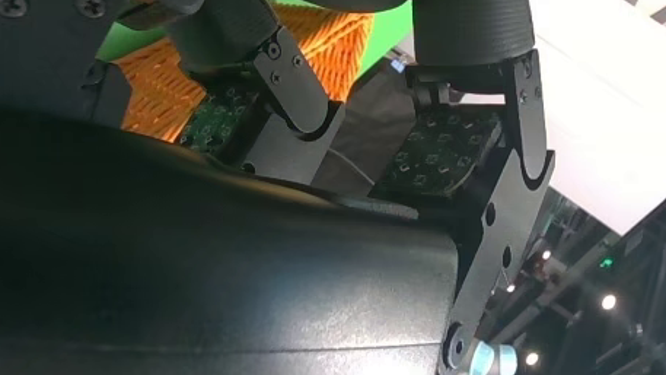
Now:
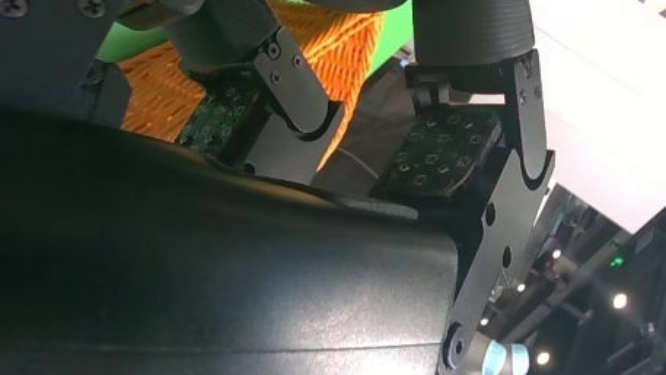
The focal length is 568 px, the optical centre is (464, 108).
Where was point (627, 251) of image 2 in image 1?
[616, 253]
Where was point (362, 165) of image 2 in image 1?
[352, 166]
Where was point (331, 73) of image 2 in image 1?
[320, 75]
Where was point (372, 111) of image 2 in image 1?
[363, 112]
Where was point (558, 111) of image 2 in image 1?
[549, 113]
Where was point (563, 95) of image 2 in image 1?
[554, 97]
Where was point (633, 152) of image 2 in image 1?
[623, 154]
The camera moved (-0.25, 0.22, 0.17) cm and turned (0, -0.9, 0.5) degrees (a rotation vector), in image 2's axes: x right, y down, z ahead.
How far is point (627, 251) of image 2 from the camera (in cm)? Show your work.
Same point in image 1: (616, 253)
Lens distortion: small
With the camera's turn undone = (616, 253) rotated by (0, 0.9, -0.5) degrees = (627, 252)
Disparity in y = 252 - 251 = 1 px, too small to triangulate
Estimated depth ≈ 536.6 cm
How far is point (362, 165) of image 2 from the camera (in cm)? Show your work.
Same point in image 1: (352, 166)
Lens distortion: small
With the camera's turn undone = (352, 166) rotated by (0, 0.9, -0.5) degrees = (362, 167)
Disparity in y = 167 - 165 = 2 px, too small to triangulate
Estimated depth ≈ 117.0 cm
